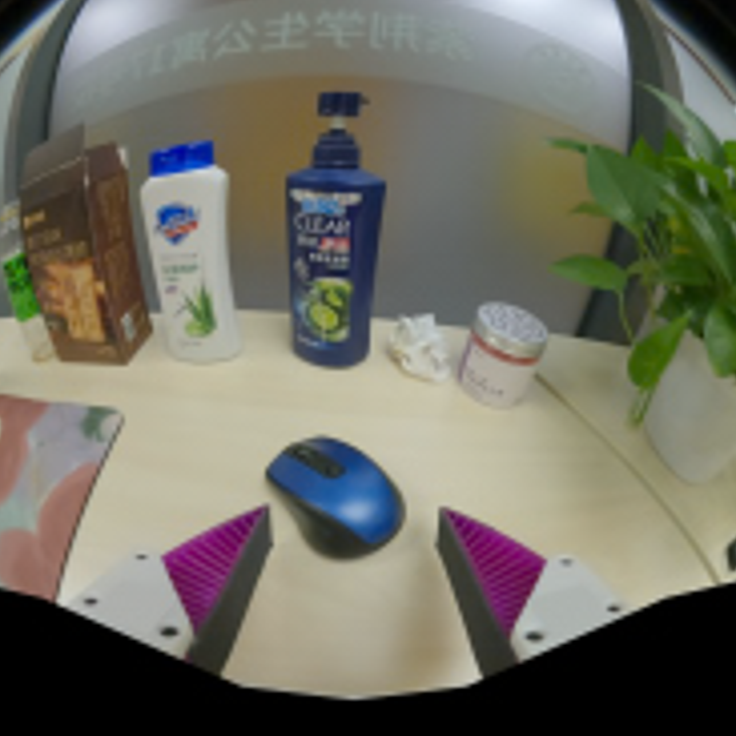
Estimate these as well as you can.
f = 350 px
Operator: Which would the camera see as farther away: point <311, 669> or point <496, 191>?
Robot: point <496, 191>
Operator: How far does point <424, 299> lie from the point of view of this shot (metres)?
Robot: 0.499
Operator: Do you think point <315, 223> or point <275, 211> is closer to the camera?
Robot: point <315, 223>
Operator: Compute the norm of the vector from point <275, 211> to point <424, 299>. In metres, please.
Robot: 0.242
Operator: For the log: distance between point <315, 223> and point <311, 669> (metres)?
Robot: 0.286
Operator: Which is farther out, point <98, 404> or point <633, 392>?
Robot: point <633, 392>
